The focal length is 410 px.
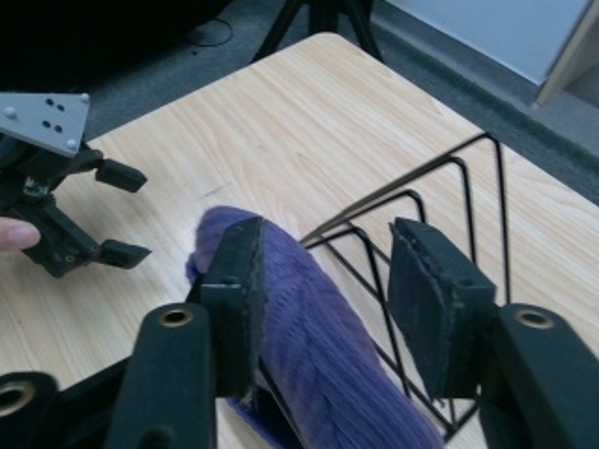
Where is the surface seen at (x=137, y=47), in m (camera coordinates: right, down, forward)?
(-0.591, -0.646, 1.469)

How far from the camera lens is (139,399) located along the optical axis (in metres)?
0.05

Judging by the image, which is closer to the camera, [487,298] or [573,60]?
[487,298]

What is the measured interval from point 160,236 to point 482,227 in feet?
0.99

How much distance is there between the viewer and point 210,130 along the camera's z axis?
457 mm

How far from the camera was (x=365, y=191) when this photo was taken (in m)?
0.41

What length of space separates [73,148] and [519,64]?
1.43m

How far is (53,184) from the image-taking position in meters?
0.30

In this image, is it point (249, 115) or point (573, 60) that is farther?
point (573, 60)

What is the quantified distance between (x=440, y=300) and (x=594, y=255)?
374 mm

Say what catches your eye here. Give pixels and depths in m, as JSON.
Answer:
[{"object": "cloth", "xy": [319, 337], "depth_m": 0.138}]

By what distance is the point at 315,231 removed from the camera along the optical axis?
1.242 feet

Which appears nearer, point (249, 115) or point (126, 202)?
point (126, 202)

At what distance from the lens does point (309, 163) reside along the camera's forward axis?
16.79 inches

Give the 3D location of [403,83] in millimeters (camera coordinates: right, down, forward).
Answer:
(127, -173, 498)

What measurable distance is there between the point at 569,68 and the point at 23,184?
1502 mm

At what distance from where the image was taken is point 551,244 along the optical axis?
1.214 ft

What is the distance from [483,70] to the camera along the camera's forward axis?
1402 mm
